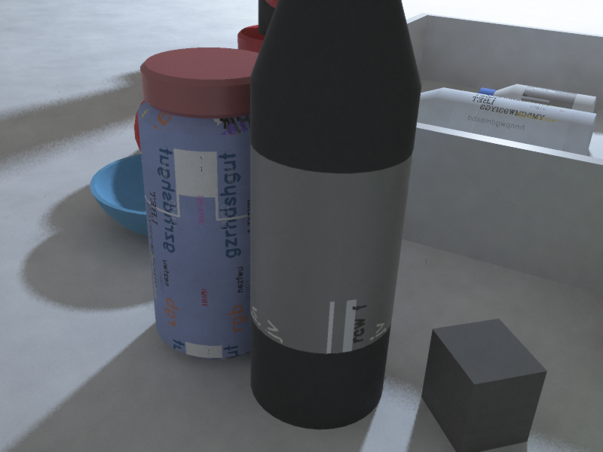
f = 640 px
(1) Tell which is farther away: the surface at column 67, row 10 or the surface at column 558, row 142.
Solution: the surface at column 67, row 10
(2) How far is the jar near column 199, row 196 from me, looking through this camera?
Solution: roughly 10.0 inches
(3) what depth is the block near column 482, row 386 at
Solution: roughly 9.4 inches
(4) For this image, determine the depth of the surface at column 281, row 204.
Solution: roughly 8.7 inches
(5) I'm wondering how far the surface at column 67, row 10 is from the jar near column 199, row 196.
Solution: roughly 36.9 inches
(6) Distance of the surface at column 536, row 163 from camera < 10 inches?
Solution: no
